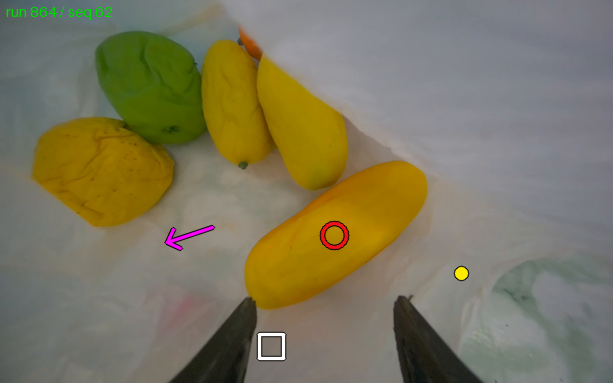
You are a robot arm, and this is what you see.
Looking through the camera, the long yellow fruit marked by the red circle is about 12.0 cm away.
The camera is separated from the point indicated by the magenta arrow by 17.9 cm.
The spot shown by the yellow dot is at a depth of 14.8 cm.
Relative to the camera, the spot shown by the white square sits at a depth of 14.9 cm.
